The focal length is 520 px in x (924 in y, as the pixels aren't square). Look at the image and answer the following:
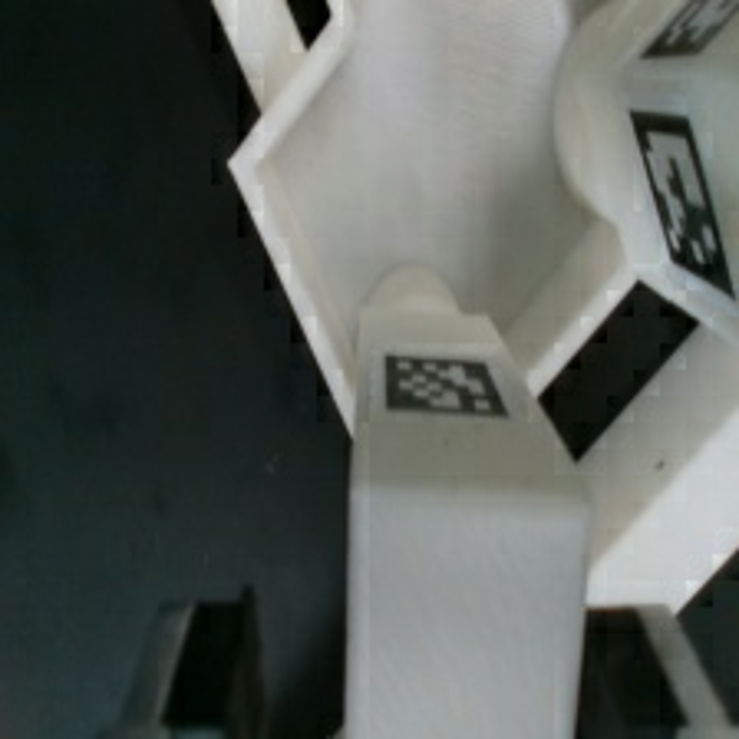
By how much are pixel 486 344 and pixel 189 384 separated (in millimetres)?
94

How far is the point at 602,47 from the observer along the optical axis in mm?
124

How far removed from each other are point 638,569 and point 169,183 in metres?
0.14

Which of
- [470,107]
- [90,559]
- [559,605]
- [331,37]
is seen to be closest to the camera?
[559,605]

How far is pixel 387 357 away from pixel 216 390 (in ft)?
0.25

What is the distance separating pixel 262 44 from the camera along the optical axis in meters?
0.13

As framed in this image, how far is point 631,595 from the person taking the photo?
0.14 m

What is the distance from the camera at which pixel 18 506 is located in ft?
0.54

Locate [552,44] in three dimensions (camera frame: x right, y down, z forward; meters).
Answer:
(0.049, -0.049, 0.143)

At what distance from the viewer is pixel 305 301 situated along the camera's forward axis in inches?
5.05

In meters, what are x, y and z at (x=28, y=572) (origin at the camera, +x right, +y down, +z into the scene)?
(-0.112, 0.038, 0.169)

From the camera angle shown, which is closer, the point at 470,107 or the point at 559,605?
the point at 559,605

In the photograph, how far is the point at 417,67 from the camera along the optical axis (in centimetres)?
14.4

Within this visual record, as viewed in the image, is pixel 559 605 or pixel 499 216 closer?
pixel 559 605

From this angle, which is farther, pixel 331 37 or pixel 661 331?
pixel 661 331

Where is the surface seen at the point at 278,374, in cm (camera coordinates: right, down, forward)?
(-2.9, 0.2, 15.9)

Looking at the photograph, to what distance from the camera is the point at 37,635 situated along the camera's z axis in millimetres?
173

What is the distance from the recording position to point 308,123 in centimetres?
14.6

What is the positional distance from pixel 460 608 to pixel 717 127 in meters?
0.06

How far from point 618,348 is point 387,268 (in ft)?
0.24

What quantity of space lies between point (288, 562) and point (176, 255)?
64 mm

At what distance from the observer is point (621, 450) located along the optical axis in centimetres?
15.3

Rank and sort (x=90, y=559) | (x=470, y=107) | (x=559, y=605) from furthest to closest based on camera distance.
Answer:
(x=90, y=559), (x=470, y=107), (x=559, y=605)
